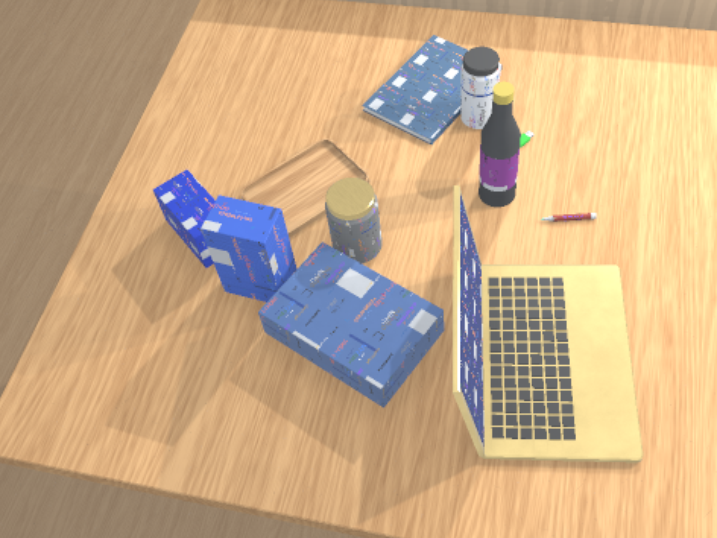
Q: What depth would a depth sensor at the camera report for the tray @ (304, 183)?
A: 4.9 feet
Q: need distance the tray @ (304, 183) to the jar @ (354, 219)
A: 0.7 feet
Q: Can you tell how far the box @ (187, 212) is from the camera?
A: 4.5 feet
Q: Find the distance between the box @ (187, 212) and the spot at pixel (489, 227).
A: 1.6 feet
